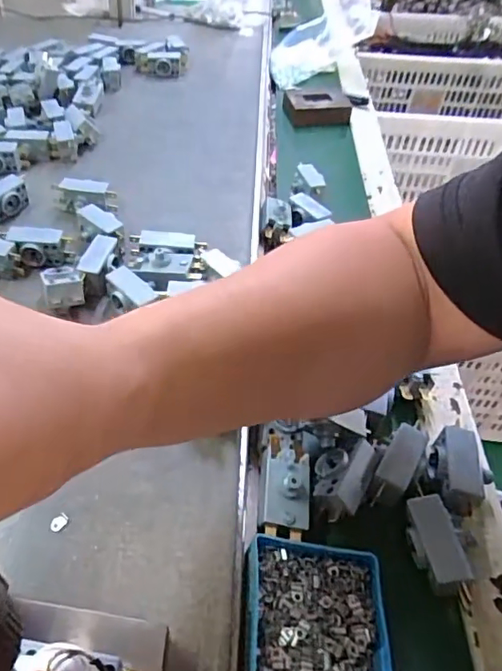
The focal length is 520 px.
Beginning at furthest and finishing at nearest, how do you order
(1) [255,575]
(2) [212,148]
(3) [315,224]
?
(2) [212,148]
(3) [315,224]
(1) [255,575]

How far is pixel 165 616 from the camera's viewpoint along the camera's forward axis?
0.269 m

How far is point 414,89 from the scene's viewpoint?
136.3cm

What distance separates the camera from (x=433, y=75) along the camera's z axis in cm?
132.9

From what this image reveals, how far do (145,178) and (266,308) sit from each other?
1.260 feet

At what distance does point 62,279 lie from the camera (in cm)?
37.1

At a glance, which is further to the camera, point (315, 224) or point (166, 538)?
point (315, 224)

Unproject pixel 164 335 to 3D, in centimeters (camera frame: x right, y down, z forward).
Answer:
(-2.6, 0.0, 15.1)

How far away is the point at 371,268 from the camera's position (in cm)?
26.2

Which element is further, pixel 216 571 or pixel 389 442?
pixel 389 442

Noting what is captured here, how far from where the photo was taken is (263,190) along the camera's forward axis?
0.579 metres

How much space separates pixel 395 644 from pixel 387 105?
4.474ft

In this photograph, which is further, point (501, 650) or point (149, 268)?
point (149, 268)

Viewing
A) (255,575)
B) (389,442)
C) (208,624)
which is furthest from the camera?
(389,442)

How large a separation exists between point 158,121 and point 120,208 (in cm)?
20.9

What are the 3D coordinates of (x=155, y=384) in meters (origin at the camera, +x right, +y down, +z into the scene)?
(-0.027, 0.013, 0.145)

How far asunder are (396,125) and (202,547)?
0.987 m

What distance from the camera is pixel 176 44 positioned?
0.708m

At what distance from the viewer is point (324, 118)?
70.9 cm

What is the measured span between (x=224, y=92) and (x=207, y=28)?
0.245 m

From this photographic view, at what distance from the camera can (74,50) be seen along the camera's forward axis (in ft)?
2.210

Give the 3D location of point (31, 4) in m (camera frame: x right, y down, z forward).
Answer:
(-0.523, -0.791, 1.123)

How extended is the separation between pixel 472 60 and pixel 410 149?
440mm
